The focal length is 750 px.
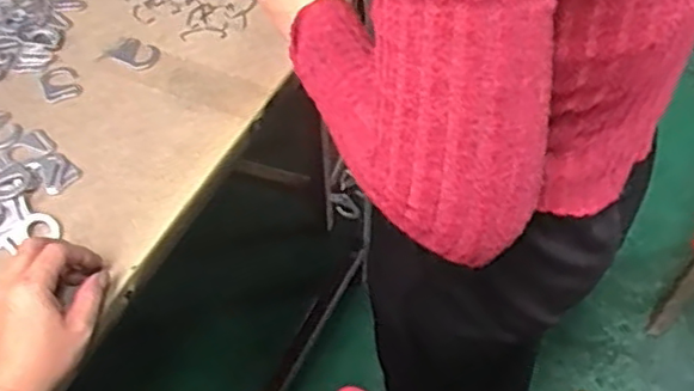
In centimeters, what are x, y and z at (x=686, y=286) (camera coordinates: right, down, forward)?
(60.6, 16.2, 135.1)

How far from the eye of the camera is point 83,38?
2.567 feet

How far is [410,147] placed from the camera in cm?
38.7

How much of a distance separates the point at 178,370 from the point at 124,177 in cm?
74.7

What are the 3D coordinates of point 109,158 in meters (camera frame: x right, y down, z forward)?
(-0.215, -0.034, 0.683)

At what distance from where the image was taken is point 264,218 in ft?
4.88

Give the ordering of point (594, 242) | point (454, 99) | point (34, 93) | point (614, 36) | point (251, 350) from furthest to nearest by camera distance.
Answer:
point (251, 350) > point (34, 93) > point (594, 242) > point (614, 36) > point (454, 99)

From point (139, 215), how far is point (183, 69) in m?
0.17

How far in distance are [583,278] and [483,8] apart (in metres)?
0.38

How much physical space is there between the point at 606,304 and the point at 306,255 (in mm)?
612

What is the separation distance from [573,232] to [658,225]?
3.663 ft

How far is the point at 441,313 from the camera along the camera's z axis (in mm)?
709

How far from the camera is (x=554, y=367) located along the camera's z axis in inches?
57.41

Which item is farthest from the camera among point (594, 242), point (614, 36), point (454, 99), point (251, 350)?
point (251, 350)

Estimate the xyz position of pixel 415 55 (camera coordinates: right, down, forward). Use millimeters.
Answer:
(33, -68, 366)

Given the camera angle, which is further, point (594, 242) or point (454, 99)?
point (594, 242)

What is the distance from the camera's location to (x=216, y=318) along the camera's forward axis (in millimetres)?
1409

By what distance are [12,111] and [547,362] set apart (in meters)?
1.11

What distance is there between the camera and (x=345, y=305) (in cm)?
150.8

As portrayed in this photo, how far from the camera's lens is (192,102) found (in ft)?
2.38

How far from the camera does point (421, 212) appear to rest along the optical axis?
0.41 m

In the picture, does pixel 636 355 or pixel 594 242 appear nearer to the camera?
pixel 594 242
